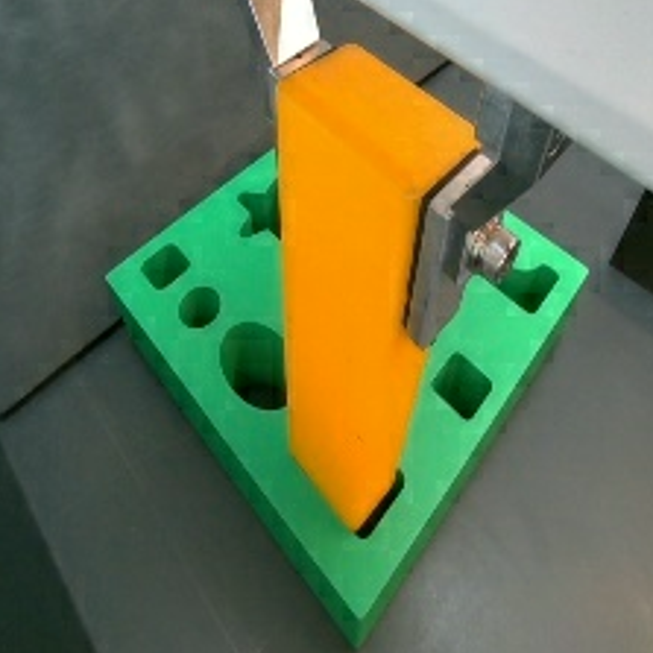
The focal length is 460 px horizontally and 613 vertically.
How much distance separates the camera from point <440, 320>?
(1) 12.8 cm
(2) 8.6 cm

1

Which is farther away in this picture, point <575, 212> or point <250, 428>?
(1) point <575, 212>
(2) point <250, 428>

1

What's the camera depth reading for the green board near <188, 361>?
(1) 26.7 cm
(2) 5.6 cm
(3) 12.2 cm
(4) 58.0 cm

1

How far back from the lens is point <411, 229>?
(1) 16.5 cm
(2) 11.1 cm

2

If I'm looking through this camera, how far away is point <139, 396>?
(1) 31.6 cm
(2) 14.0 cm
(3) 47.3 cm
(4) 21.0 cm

1

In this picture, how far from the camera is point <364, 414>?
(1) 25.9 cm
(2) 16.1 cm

2

